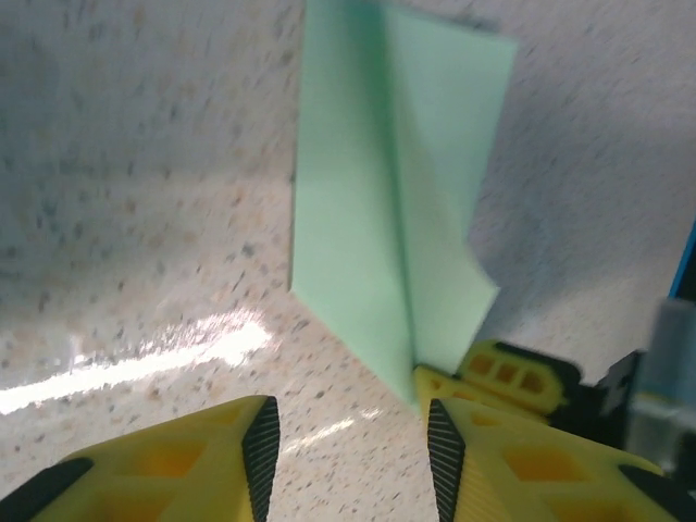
- Let me know the depth of the spot at pixel x=319, y=502. In meters, please. Roughly is fine.
- 0.20 m.
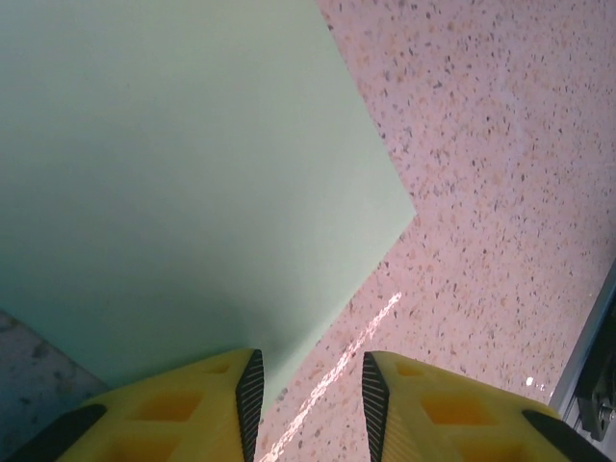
- Let me know the depth of the spot at pixel x=154, y=119. In meters, please. Roughly is fine.
- 0.08 m.
